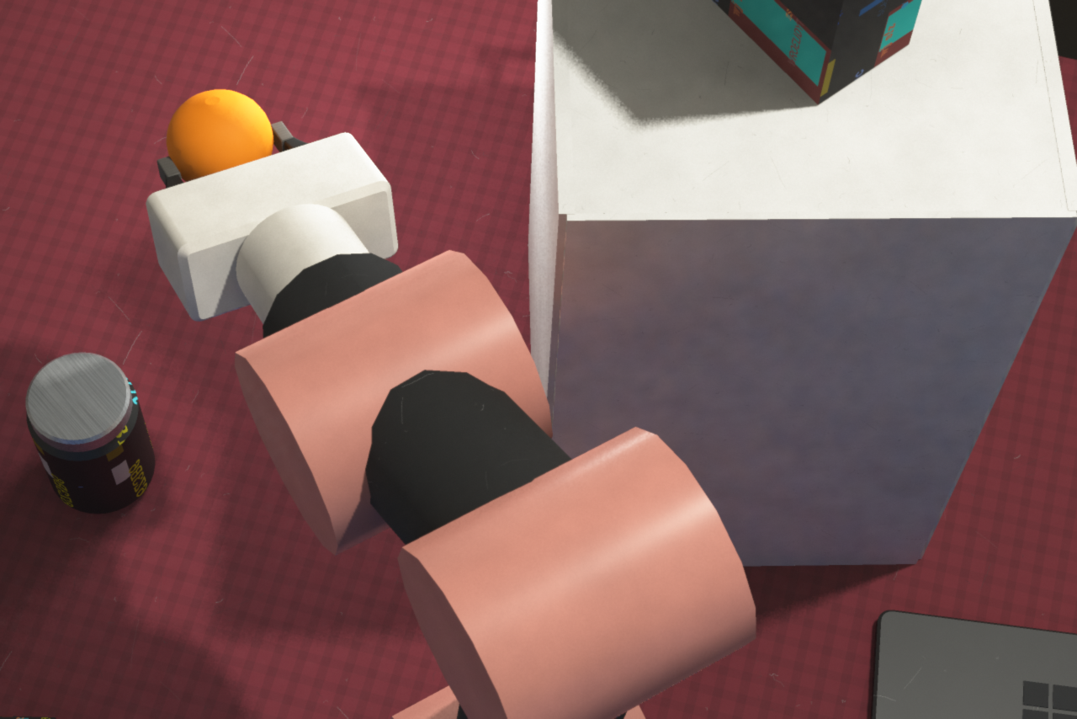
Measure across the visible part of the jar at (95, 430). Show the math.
Actual span ~ 6.9 cm
Edge pixels: (38, 454), (141, 411)
Span in the image = sqrt((141 - 38)**2 + (454 - 411)**2) = 112 px
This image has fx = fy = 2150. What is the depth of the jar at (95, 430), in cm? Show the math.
Distance from the camera = focal length * actual span / span in the image = 2150 * 6.9 / 112 = 132.5 cm
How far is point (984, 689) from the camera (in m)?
1.37
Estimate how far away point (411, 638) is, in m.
1.39
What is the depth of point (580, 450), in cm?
126.1
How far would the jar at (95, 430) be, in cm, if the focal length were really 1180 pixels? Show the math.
Distance from the camera = focal length * actual span / span in the image = 1180 * 6.9 / 112 = 72.7 cm
